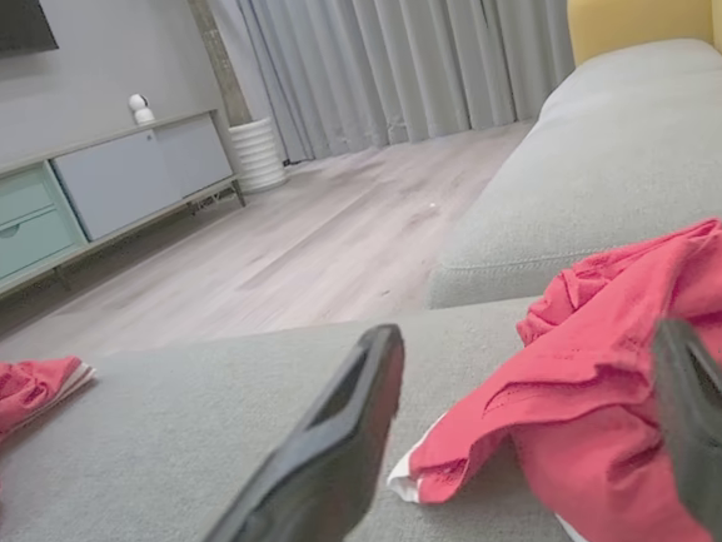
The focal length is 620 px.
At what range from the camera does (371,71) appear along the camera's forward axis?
3.978m

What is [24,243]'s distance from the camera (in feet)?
7.784

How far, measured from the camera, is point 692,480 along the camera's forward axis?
76 millimetres

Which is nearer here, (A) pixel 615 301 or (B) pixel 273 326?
(A) pixel 615 301

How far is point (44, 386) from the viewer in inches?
21.18

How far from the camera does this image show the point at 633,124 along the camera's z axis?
964 mm

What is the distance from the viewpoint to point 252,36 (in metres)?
4.187

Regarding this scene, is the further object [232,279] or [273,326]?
[232,279]

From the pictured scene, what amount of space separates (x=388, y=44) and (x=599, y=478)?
3.942 metres

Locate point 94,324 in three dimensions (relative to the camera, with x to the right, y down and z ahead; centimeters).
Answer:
(-79.6, 16.9, 214.7)

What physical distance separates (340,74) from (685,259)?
402.8 centimetres

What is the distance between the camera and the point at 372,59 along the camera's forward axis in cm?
393.9

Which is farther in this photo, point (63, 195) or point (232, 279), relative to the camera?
point (63, 195)

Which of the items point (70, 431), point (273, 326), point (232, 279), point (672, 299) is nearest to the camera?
point (672, 299)

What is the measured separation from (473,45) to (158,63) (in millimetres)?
1692

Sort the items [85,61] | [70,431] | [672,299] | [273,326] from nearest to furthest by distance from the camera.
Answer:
[672,299]
[70,431]
[273,326]
[85,61]

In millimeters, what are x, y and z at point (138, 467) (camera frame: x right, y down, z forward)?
(-128, 117, 402)

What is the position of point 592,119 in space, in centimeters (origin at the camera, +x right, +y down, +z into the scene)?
(43.1, -29.0, 111.4)

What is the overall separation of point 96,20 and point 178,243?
1.159 meters

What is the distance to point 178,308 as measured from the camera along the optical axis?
207.0 centimetres

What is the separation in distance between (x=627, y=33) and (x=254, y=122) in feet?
6.752

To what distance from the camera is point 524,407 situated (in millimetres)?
221

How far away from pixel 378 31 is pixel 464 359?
149.00 inches
